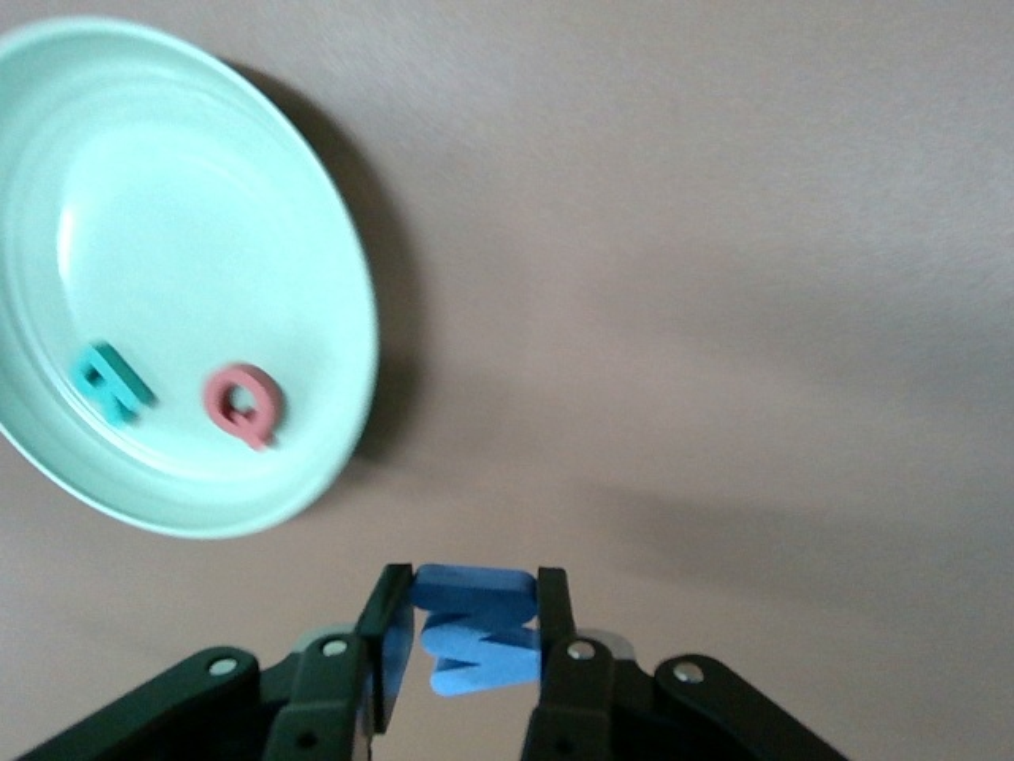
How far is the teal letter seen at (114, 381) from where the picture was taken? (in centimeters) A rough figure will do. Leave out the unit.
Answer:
27
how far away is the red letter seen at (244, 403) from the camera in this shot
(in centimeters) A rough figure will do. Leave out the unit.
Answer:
26
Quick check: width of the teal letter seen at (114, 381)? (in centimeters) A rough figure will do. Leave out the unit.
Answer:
4
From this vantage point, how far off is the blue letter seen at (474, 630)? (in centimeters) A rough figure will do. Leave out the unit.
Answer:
16
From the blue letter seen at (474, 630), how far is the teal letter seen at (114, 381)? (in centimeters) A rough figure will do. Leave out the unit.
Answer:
21
